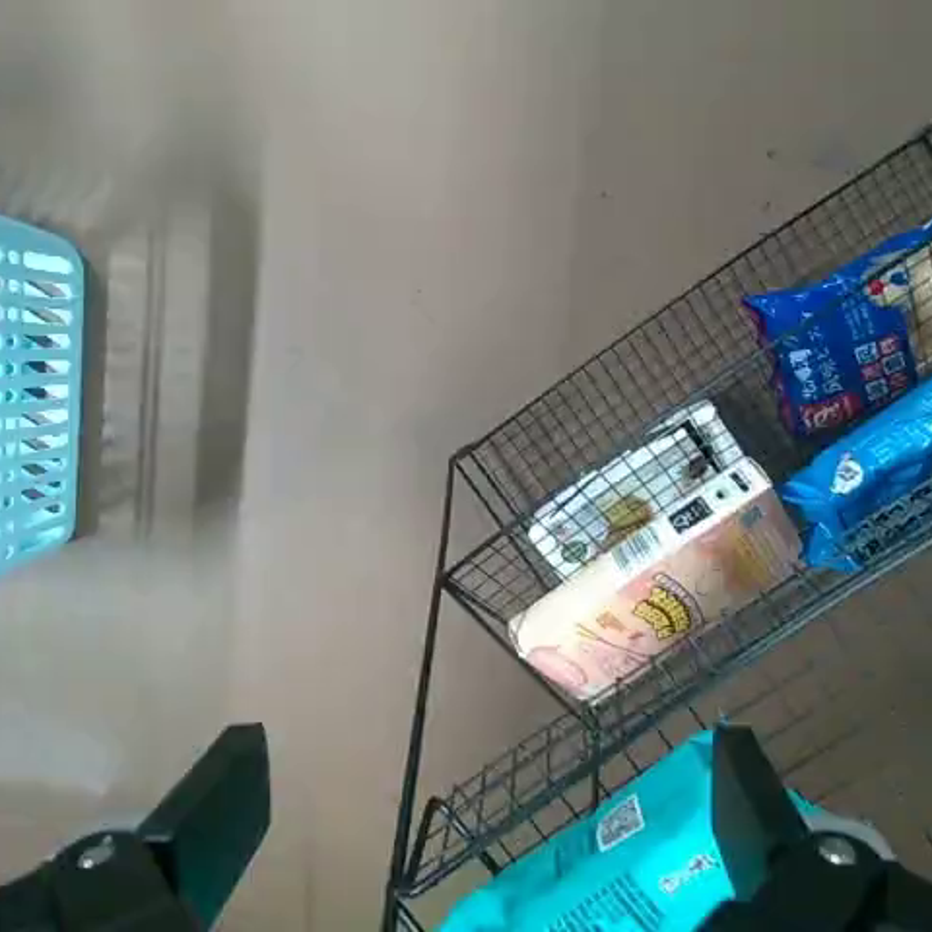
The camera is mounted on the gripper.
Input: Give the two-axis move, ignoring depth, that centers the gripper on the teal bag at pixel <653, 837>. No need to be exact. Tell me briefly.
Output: Correction is 4 cm to the right and 5 cm down.
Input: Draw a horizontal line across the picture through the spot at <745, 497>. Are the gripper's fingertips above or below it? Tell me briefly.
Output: The gripper's fingertips appear below the spot at <745, 497> in the picture.
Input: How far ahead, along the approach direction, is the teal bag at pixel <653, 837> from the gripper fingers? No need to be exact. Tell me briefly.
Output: The teal bag at pixel <653, 837> is 5 cm ahead.
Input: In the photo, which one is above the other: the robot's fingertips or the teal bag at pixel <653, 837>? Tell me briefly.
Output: The robot's fingertips appear above the teal bag at pixel <653, 837> in the photo.
